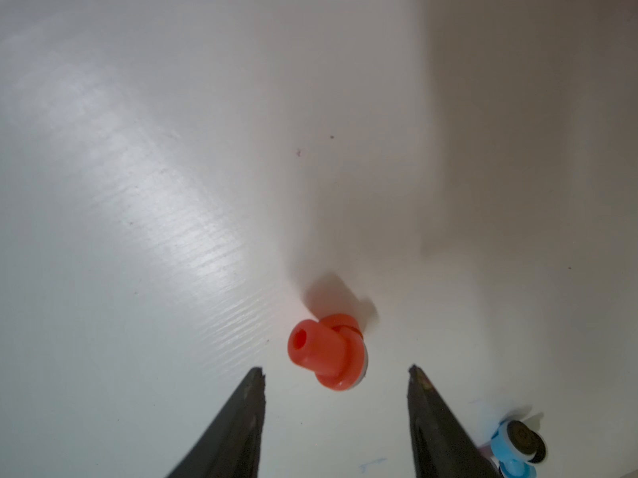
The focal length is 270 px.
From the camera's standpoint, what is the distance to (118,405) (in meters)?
0.142

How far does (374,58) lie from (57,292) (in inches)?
5.55

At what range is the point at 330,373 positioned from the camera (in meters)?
0.119

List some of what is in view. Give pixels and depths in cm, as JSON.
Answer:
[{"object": "small red stamp", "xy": [326, 351], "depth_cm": 11.4}]

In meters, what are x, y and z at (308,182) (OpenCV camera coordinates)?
(-0.004, -0.021, 0.106)

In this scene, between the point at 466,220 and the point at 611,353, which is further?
the point at 611,353

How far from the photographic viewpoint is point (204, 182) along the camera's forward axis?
0.099 meters

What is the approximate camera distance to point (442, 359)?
0.181 m

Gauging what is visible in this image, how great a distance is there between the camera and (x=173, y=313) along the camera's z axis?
0.402 feet

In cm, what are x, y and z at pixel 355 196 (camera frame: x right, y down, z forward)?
(1.6, -1.7, 11.2)

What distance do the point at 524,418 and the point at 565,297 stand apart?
0.156m

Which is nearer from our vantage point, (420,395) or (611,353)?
(420,395)

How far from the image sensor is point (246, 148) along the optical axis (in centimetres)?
9.6

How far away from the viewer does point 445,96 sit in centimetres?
9.9

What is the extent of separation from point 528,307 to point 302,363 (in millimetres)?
162

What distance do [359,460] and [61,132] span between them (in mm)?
272

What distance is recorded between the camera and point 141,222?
10.1cm
